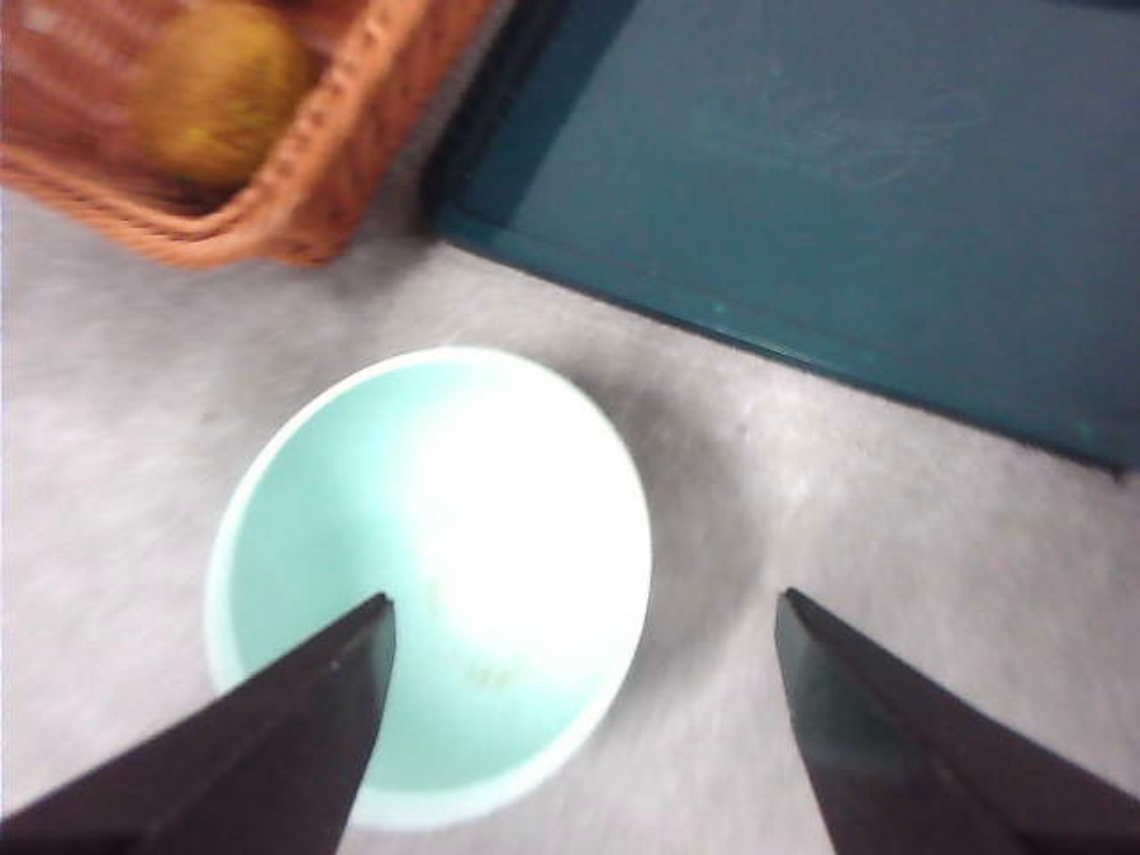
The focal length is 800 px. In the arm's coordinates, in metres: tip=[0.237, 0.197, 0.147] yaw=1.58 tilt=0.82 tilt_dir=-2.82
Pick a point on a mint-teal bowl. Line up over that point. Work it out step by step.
Mint-teal bowl: at (426, 570)
Where the gripper would land: (716, 685)
Offset right in the image ≈ -0.092 m
Offset up in the image ≈ 0.037 m
Image right, in the arm's axes = (cos(yaw), sin(yaw)) = (cos(1.58), sin(1.58)) = (-0.009, 1.000)
Image up, in the arm's axes = (-sin(yaw), cos(yaw)) = (-1.000, -0.009)
Move = offset right × image right + offset up × image up = -0.092 × (-0.009, 1.000) + 0.037 × (-1.000, -0.009) = (-0.036, -0.092) m
Goal = tip + move = (0.237, 0.197) + (-0.036, -0.092) = (0.201, 0.105) m
Distance to move = √((-0.036)² + (-0.092)²) = 0.099 m
Lined up before the move (within 0.02 m)? 0.099 ≥ 0.02, so no
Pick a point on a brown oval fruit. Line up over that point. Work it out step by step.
Brown oval fruit: at (221, 82)
Where the gripper would land: (716, 685)
Offset right in the image ≈ -0.164 m
Offset up in the image ≈ 0.214 m
Image right, in the arm's axes = (cos(yaw), sin(yaw)) = (cos(1.58), sin(1.58)) = (-0.009, 1.000)
Image up, in the arm's axes = (-sin(yaw), cos(yaw)) = (-1.000, -0.009)
Move = offset right × image right + offset up × image up = -0.164 × (-0.009, 1.000) + 0.214 × (-1.000, -0.009) = (-0.213, -0.166) m
Goal = tip + move = (0.237, 0.197) + (-0.213, -0.166) = (0.024, 0.031) m
Distance to move = √((-0.213)² + (-0.166)²) = 0.270 m
Lined up before the move (within 0.02 m)? 0.270 ≥ 0.02, so no
